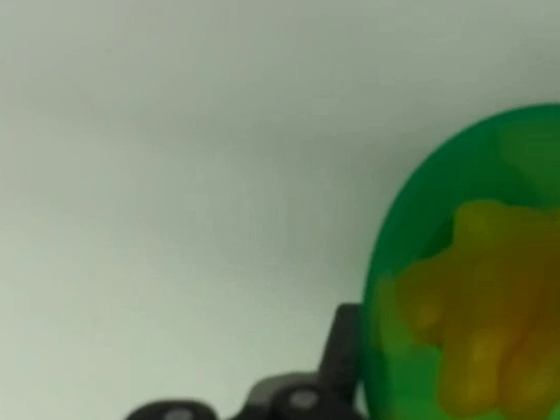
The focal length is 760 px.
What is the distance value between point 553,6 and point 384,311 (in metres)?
0.11

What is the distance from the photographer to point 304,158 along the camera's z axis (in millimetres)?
211

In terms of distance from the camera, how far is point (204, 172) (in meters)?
0.22

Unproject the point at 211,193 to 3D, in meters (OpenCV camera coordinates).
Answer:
(-0.019, -0.004, 0.216)

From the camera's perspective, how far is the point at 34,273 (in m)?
0.23

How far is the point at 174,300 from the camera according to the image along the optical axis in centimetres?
21.9

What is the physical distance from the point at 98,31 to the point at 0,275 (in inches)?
2.90

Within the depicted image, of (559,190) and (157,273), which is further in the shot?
(157,273)

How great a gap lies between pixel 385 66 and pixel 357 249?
0.05 meters

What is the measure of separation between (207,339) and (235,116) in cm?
6.3

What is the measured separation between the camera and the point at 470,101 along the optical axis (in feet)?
0.67

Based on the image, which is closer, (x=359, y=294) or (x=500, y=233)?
(x=500, y=233)

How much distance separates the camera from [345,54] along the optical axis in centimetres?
20.9

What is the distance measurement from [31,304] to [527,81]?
0.497ft

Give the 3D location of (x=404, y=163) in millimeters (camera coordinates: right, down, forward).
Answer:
(34, -13, 207)

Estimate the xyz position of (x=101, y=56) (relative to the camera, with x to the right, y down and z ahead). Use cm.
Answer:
(-4.8, -4.2, 22.1)

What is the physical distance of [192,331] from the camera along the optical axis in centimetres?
21.8

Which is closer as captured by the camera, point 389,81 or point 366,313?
point 366,313

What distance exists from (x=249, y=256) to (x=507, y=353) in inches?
3.54

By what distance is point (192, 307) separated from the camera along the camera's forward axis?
0.22 meters

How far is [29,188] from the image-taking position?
8.86 inches
